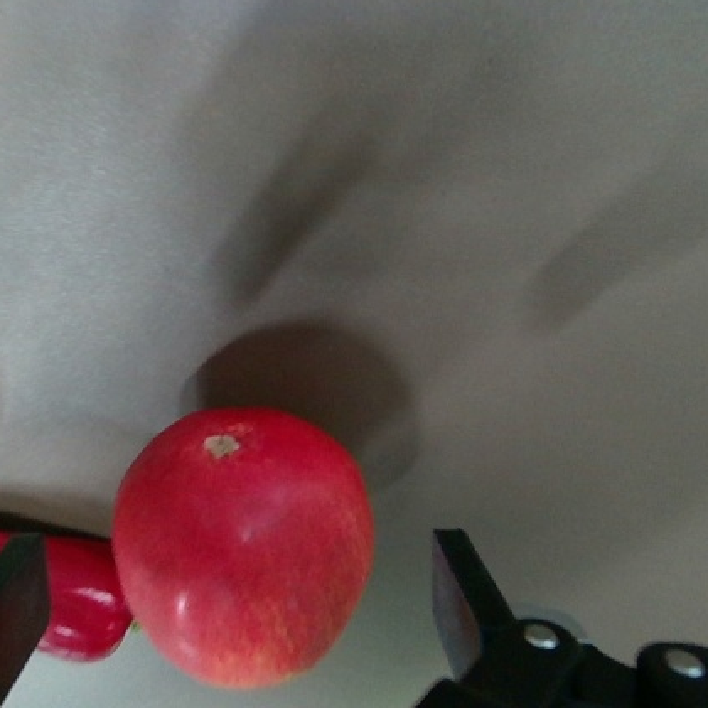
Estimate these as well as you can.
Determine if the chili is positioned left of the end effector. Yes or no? Yes.
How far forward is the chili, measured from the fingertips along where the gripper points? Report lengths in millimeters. 66 mm.
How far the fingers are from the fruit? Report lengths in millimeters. 8 mm.
